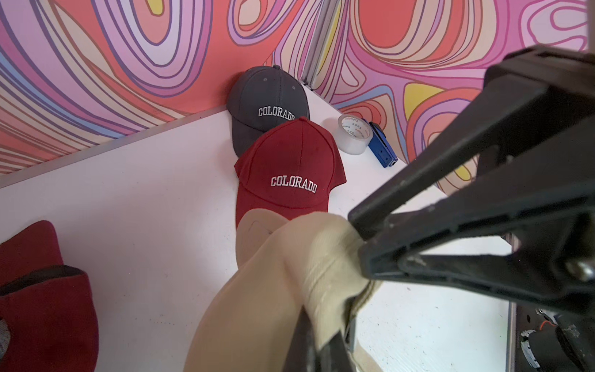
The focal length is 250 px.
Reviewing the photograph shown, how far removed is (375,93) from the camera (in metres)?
0.707

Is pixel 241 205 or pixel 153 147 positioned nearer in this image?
pixel 241 205

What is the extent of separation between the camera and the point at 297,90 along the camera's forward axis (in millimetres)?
538

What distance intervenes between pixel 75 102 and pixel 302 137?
0.350 m

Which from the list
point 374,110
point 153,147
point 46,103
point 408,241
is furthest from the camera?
point 374,110

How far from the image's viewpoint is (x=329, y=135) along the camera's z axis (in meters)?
0.452

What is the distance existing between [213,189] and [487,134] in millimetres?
418

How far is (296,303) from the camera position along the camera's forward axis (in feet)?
0.299

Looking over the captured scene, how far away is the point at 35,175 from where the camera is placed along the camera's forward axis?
15.27 inches

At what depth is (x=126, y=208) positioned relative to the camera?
0.381 meters

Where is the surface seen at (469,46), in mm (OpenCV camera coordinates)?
(388, -294, 518)

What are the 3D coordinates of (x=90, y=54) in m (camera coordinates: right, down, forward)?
(-0.298, -0.179, 0.372)

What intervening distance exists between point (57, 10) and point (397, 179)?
1.487 ft

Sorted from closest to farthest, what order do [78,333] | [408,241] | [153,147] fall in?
[408,241], [78,333], [153,147]

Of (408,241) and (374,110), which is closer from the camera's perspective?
(408,241)

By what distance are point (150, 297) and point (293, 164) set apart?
25.1cm

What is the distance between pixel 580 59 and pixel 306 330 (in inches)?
5.43

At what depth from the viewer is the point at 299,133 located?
415mm

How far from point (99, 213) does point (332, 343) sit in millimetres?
412

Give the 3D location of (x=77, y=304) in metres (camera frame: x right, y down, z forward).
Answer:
(-0.183, 0.092, 0.221)

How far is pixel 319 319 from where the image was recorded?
8.0cm

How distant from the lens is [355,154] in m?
0.618
